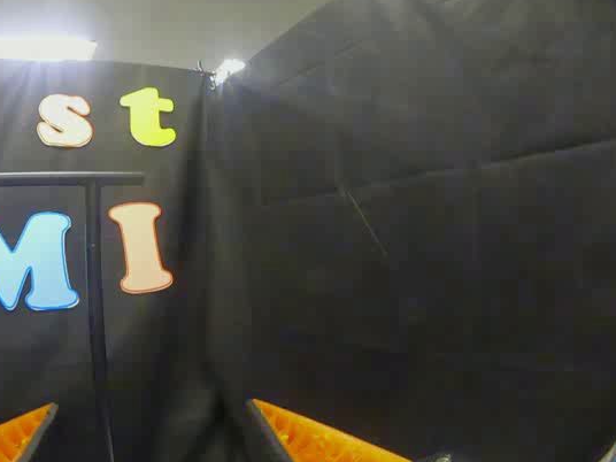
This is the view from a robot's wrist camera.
which nearer the spot at column 16, row 453 vs the spot at column 41, row 100 = The spot at column 16, row 453
front-most of the spot at column 303, row 170, the spot at column 421, row 168 = The spot at column 421, row 168
camera proximity the spot at column 12, row 295 vs the spot at column 144, row 335 = The spot at column 12, row 295
